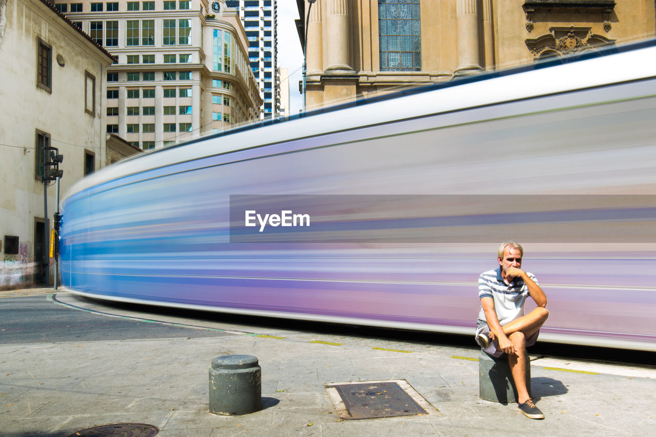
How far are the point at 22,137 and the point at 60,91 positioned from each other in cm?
412

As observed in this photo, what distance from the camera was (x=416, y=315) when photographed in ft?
22.3

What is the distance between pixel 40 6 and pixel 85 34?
11.8ft

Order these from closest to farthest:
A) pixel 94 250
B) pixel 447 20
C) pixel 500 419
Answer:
pixel 500 419 → pixel 94 250 → pixel 447 20

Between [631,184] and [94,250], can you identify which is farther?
[94,250]

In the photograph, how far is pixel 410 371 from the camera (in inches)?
223

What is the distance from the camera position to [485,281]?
4438mm

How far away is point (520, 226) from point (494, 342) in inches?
82.5

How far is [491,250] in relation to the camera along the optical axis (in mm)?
6250

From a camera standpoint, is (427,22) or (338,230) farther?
(427,22)

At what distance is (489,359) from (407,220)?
2641 mm

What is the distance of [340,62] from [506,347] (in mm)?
21417

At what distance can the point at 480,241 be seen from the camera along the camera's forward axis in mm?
6332

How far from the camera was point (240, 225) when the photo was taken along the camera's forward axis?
8625 millimetres

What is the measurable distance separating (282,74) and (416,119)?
2810 inches

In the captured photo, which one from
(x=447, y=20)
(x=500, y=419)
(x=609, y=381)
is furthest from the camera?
(x=447, y=20)

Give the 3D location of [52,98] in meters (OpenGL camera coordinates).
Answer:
(-12.86, 5.60, -26.97)

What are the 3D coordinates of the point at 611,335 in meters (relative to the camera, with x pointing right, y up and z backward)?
(2.70, -1.12, -5.52)

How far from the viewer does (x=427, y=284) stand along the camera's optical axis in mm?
6707

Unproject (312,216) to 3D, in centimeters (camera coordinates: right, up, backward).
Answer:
(-21, 3, -778)

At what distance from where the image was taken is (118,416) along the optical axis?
4430mm

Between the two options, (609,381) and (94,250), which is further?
(94,250)

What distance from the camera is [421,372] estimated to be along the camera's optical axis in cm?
560
